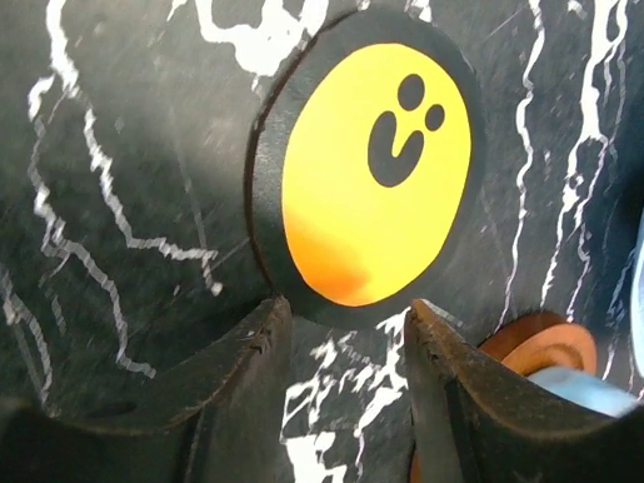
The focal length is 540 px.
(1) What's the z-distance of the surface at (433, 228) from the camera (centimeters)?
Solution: 17.1
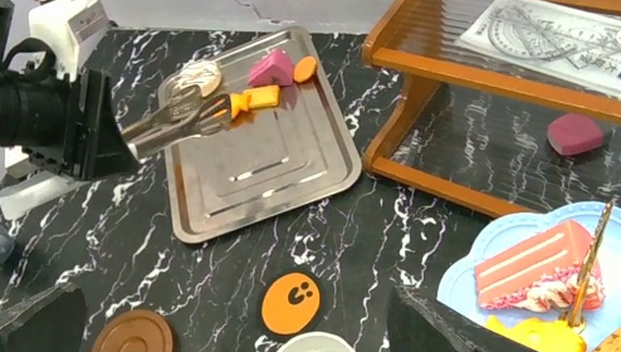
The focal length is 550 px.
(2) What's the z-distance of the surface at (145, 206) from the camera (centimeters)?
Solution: 75.8
